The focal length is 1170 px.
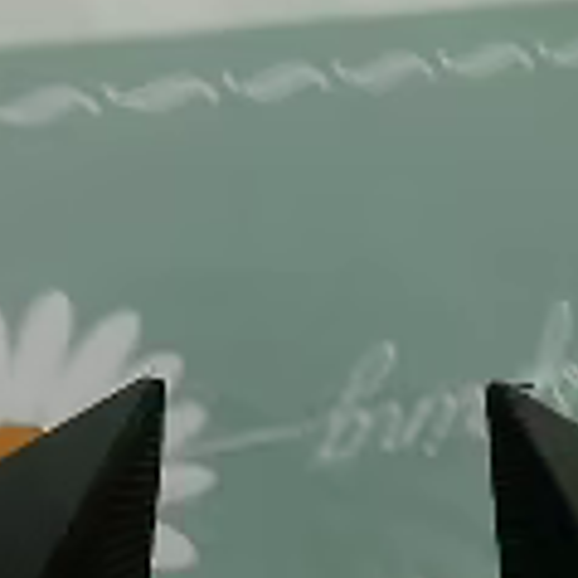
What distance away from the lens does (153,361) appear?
35.2cm

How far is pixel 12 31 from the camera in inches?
12.88

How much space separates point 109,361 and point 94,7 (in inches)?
4.06

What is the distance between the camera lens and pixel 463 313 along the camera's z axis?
1.250ft

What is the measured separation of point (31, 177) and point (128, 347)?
0.188 feet

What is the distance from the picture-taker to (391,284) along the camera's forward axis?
0.372 metres

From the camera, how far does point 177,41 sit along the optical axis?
1.121ft

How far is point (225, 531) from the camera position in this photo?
366 mm

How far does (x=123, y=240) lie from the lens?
344mm

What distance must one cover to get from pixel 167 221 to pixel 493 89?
114 mm

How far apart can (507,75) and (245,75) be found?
0.088 m

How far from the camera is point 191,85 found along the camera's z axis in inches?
13.57

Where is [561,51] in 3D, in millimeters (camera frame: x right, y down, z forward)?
(90, -79, 379)

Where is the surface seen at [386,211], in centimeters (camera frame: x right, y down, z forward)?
(3.1, -2.5, 36.8)

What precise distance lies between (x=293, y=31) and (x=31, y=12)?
0.077 m

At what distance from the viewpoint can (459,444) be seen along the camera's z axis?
0.387 meters

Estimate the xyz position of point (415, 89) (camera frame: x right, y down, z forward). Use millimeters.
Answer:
(40, -63, 366)

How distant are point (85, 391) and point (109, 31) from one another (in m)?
0.105
